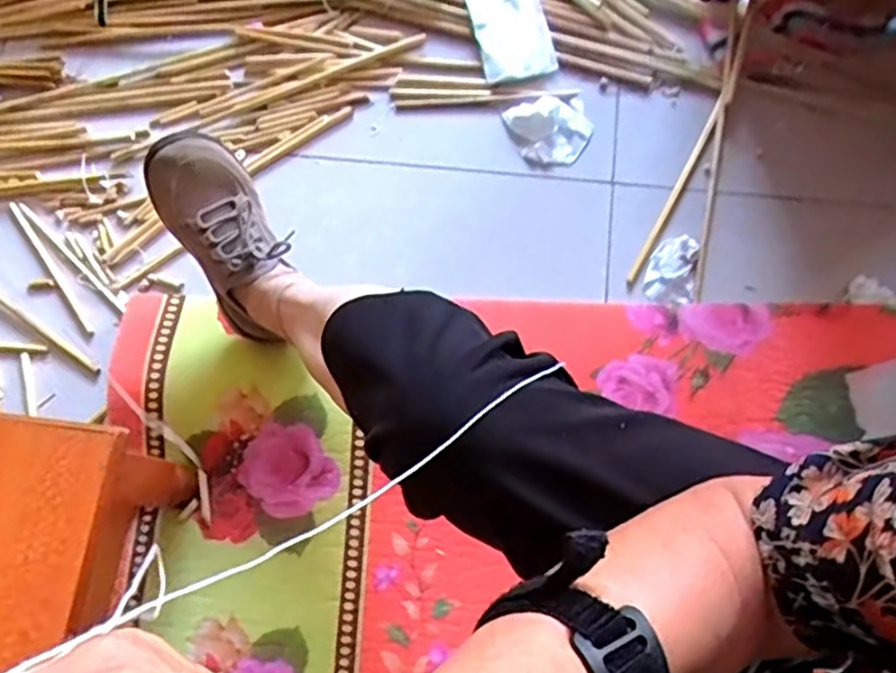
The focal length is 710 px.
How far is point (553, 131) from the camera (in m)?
0.88
